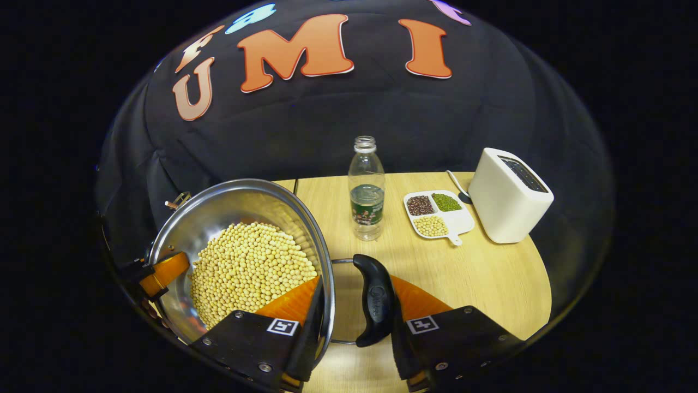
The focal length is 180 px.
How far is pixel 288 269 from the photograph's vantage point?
0.540 ft

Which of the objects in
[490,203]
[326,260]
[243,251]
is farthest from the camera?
[490,203]

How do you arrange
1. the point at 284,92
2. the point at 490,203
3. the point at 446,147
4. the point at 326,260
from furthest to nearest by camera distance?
the point at 446,147
the point at 284,92
the point at 490,203
the point at 326,260

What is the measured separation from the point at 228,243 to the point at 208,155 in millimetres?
555

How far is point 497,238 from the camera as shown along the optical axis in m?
0.266

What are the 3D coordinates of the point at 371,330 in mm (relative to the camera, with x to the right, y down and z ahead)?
(13, 88, 76)

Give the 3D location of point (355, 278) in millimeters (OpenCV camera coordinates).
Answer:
(9, 157, 281)

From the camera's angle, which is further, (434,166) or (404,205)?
(434,166)

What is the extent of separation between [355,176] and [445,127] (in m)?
0.464

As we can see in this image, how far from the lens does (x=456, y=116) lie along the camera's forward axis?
0.455 m

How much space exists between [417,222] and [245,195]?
0.329 meters

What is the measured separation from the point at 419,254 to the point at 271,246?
0.863 ft

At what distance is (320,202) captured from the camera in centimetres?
44.8

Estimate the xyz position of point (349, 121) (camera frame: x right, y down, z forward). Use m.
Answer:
(-0.001, -0.280, 0.495)

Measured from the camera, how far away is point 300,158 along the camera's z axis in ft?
1.874

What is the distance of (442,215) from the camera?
36.2cm

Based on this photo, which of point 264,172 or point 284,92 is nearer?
point 284,92

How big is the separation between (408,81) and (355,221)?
49.1 centimetres

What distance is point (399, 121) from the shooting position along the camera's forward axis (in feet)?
1.606

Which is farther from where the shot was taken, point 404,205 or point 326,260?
point 404,205

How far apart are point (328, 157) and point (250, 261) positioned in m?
0.481

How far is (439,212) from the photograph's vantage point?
373mm

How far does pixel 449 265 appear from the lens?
0.884 ft
